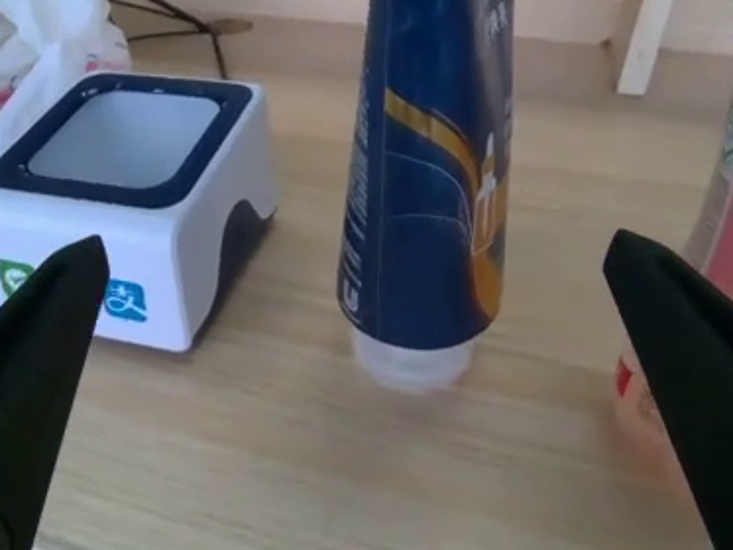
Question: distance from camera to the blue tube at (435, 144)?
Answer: Looks like 6.5 inches.

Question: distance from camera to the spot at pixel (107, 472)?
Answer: Looks like 8.1 inches.

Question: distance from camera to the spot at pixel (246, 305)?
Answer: Looks like 10.5 inches.

